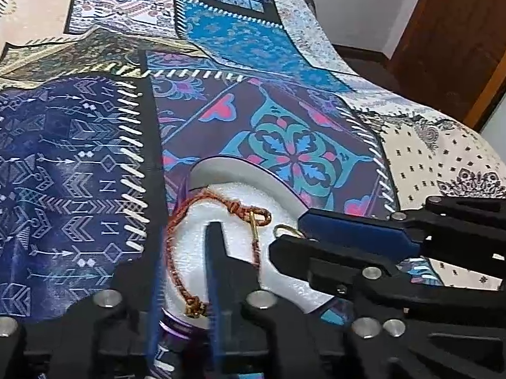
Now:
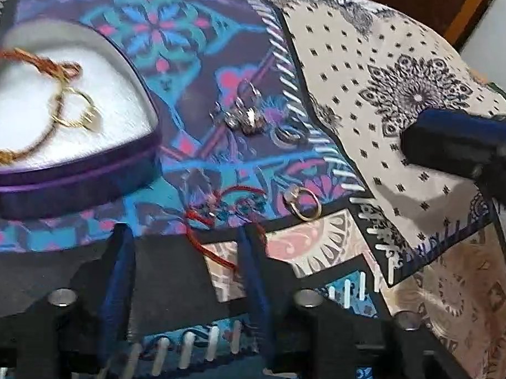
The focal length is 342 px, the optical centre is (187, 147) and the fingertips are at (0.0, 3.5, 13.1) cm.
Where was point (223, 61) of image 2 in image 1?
[349, 194]
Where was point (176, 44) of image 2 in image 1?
[315, 179]
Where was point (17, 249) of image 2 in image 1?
out of view
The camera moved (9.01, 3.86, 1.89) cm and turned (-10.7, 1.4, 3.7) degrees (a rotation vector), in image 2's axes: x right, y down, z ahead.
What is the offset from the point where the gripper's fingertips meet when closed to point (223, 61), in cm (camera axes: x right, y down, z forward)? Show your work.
Same point in image 1: (349, 194)
Lens distortion: too large to triangulate
Depth by eye ~ 21.5 cm
Right of the camera ~ 2.3 cm
Down from the camera ~ -5.6 cm
From the fingertips = (right, down, depth) - fingertips = (2.3, -5.6, 21.5) - (0.0, 3.5, 13.1) = (2.3, -9.1, 8.4) cm
Would the fingertips close on that exact spot? no
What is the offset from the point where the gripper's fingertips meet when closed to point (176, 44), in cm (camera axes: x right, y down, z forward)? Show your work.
Same point in image 1: (315, 179)
Lens distortion: small
Without the rotation = (315, 179) rotated by (10.7, -1.4, -3.7) degrees = (306, 107)
Parallax in x = 306 - 176 = 130 px
Pixels from centre = 306 - 187 = 119 px
Depth = (focal length * move right - pixels from centre * move ahead) / parallax = (342 * 9.01 - 119 * 1.89) / 130 = (3081.42 - 224.91) / 130 = 2856.51 / 130 = 22.0 cm
Right of the camera ~ -0.7 cm
Down from the camera ~ -6.8 cm
From the fingertips = (right, down, depth) - fingertips = (-0.7, -6.8, 22.0) - (0.0, 3.5, 13.1) = (-0.7, -10.3, 8.9) cm
Would the fingertips close on that exact spot? no
